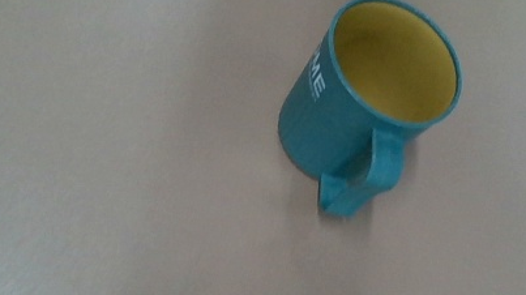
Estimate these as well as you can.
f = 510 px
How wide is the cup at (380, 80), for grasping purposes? 6.6 centimetres
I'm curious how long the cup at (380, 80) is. 11.2 centimetres
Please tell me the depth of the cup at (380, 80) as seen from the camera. 30.3 centimetres
